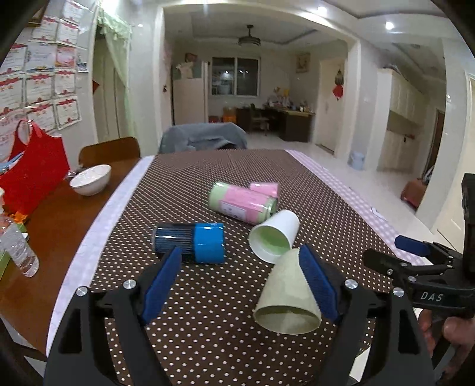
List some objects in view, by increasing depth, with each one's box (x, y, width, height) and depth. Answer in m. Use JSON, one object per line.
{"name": "white paper cup", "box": [253, 249, 69, 86], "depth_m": 0.158}
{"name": "blue and black cup", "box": [152, 223, 73, 41], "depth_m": 0.256}
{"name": "white paper cup", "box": [248, 210, 52, 54], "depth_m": 0.307}
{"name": "pink cup", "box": [249, 182, 30, 18], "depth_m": 0.389}
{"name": "white bowl", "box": [69, 164, 42, 32], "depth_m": 0.496}
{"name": "wooden chair", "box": [78, 137, 62, 31], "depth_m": 0.832}
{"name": "gray cloth", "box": [159, 123, 88, 31], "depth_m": 0.984}
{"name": "white trash bin", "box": [350, 151, 15, 19], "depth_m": 2.648}
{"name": "white refrigerator", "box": [172, 61, 37, 64], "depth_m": 3.277}
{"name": "wooden chair", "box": [250, 103, 19, 33], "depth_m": 4.295}

